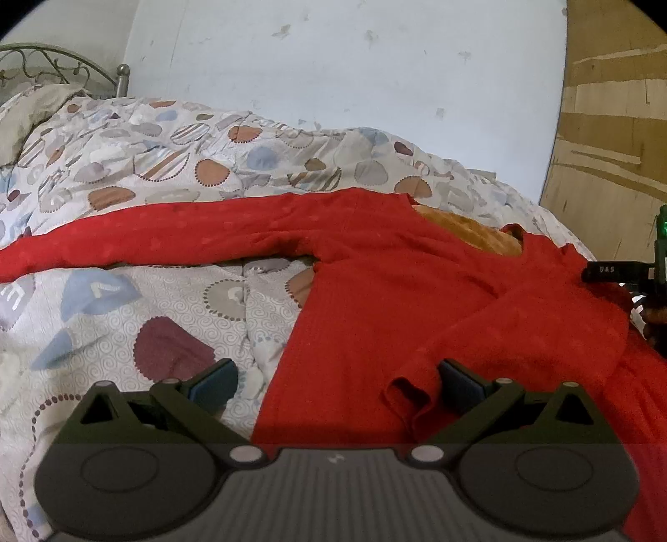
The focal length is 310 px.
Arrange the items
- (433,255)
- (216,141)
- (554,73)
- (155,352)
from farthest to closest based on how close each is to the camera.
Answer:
(554,73) → (216,141) → (433,255) → (155,352)

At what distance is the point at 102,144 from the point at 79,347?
1.463 ft

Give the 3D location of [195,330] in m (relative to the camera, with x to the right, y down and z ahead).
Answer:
(-0.076, 0.022, 0.153)

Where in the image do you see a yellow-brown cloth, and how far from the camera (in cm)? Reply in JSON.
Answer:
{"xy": [471, 234], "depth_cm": 32.1}

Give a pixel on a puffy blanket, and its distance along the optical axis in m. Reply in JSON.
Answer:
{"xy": [146, 159], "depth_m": 0.373}

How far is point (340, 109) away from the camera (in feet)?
4.040

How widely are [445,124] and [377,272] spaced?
4.342 ft

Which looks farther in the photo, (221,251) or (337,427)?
(221,251)

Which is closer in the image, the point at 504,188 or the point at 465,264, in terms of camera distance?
the point at 465,264

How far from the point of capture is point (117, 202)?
29.8 cm

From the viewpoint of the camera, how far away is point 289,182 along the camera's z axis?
1.417ft

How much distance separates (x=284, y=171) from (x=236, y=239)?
0.282 m

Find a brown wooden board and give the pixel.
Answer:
[617,125]

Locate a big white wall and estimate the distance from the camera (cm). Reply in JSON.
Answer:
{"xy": [334, 84], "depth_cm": 117.9}

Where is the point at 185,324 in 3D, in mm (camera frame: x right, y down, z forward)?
(-84, 19, 155)

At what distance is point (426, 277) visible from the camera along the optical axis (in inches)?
8.34

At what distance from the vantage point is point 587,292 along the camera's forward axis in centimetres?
24.6

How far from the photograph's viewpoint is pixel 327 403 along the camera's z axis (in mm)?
114

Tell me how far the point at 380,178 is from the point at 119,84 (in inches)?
68.17

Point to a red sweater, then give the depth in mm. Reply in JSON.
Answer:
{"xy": [396, 300], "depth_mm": 184}

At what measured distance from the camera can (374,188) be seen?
0.455 metres

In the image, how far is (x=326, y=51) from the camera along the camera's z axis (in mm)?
1107
